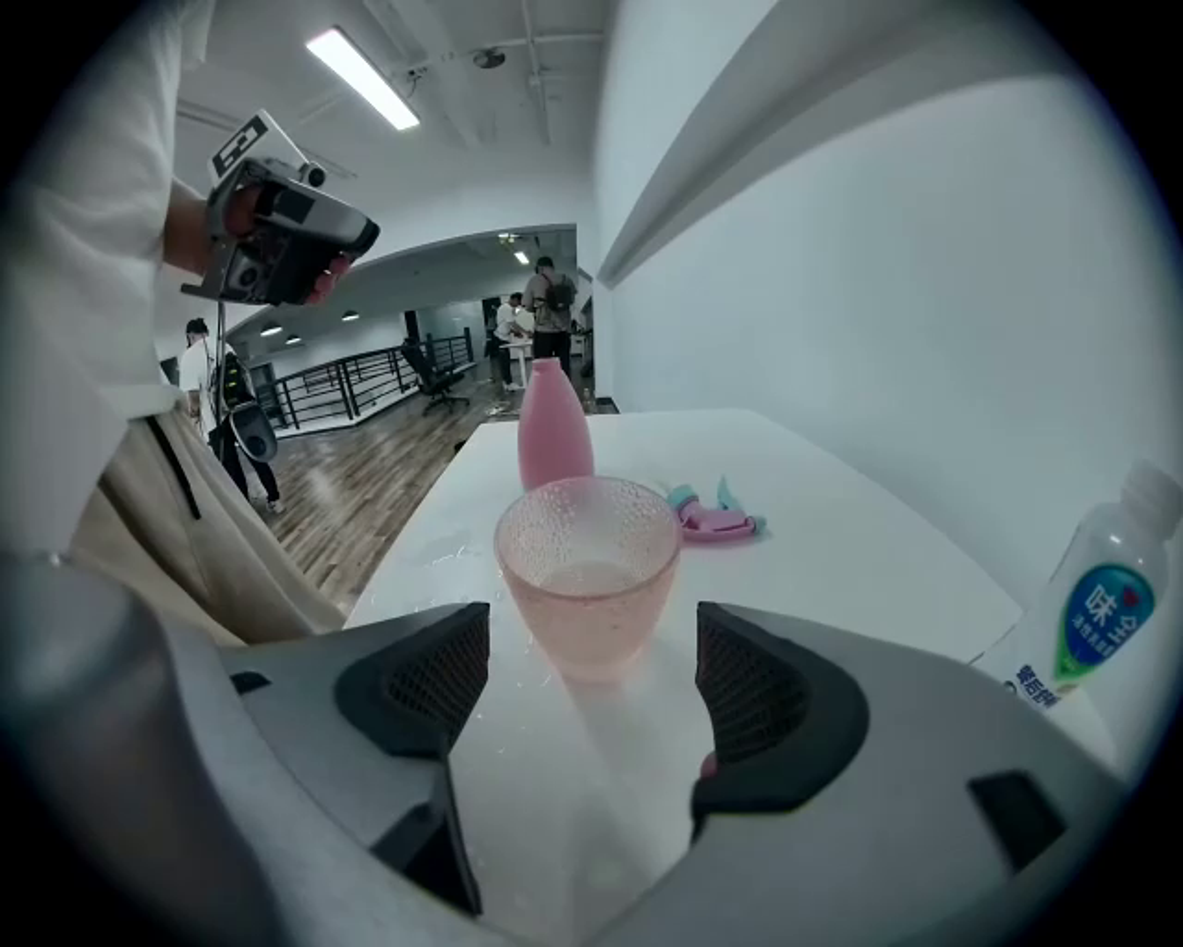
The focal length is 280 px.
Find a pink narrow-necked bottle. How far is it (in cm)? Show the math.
Location: (553, 426)
Endpoints: (519, 425), (585, 419)
Size in the image = sqrt((585 - 519)^2 + (425 - 419)^2) = 66 px
True size ≈ 6.7 cm
Distance from the camera = focal length * true size / size in the image = 280 * 6.7 / 66 = 28.4 cm
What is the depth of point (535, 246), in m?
4.184
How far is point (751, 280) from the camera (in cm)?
57.8
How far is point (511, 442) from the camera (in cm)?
47.9
